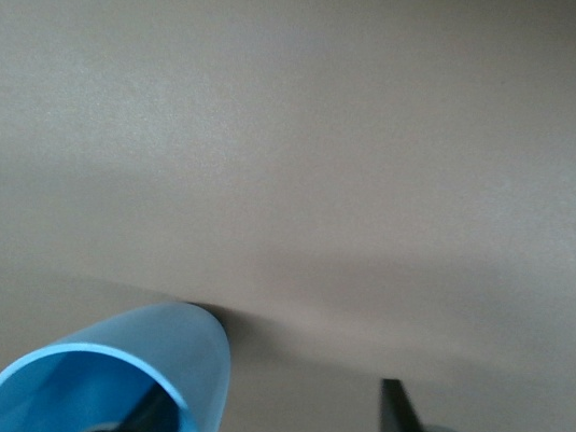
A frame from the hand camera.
How far must the end effector move forward until its tips are level with the small light-blue tapered plastic cup?
0.7 inches
how much left or right till im lined up with the small light-blue tapered plastic cup
(a) 3.6 inches left (b) 3.6 inches right
(a) 3.6 inches left
